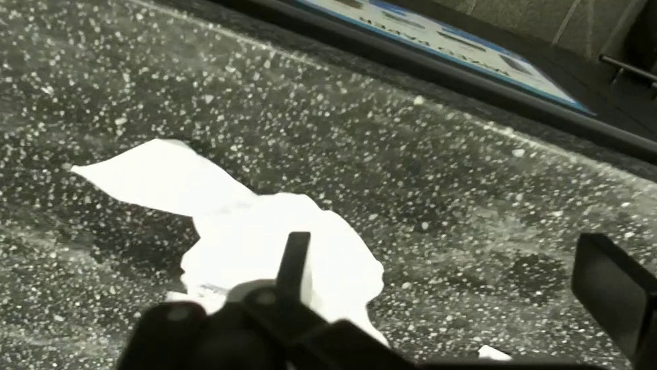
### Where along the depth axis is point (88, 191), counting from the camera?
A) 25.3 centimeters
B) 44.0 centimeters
A

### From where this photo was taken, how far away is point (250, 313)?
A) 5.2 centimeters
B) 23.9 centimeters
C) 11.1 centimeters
C

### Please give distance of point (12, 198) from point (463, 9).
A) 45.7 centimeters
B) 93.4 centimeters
B

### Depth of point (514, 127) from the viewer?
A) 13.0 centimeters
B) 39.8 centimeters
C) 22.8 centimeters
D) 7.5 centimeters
C

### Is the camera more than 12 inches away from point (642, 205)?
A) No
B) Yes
A

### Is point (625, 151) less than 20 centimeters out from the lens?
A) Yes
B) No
B

